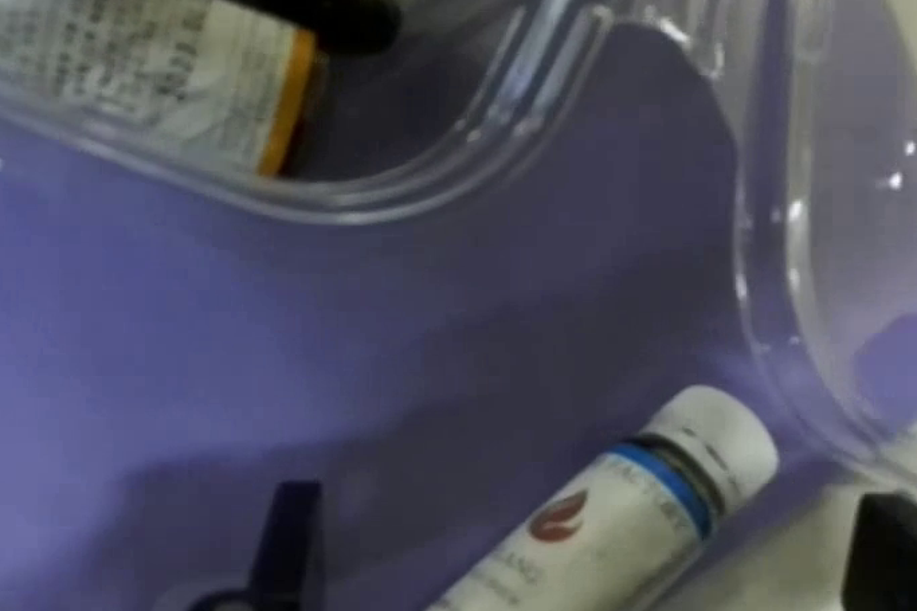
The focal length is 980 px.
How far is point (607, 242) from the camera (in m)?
0.186
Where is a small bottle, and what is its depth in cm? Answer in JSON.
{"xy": [591, 560], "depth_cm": 15.6}
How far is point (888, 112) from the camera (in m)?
0.210
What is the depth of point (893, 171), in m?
0.209
